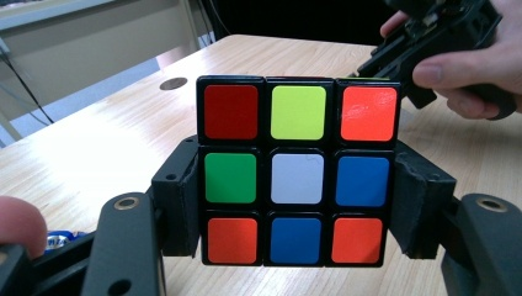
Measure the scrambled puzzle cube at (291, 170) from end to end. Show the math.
Actual span ≈ 5.9 cm
Edges: (199, 169), (392, 173)
Span in the image = √((392 − 199)² + (173 − 169)²) = 193 px
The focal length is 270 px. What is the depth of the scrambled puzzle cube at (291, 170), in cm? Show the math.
Distance from the camera = focal length × actual span ÷ span in the image = 270 × 5.9 ÷ 193 = 8.3 cm
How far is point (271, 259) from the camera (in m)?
0.086
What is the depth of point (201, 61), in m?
0.530
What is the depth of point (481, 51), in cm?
18.2
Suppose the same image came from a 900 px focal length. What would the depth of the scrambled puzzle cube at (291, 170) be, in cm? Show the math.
Distance from the camera = focal length × actual span ÷ span in the image = 900 × 5.9 ÷ 193 = 27.5 cm
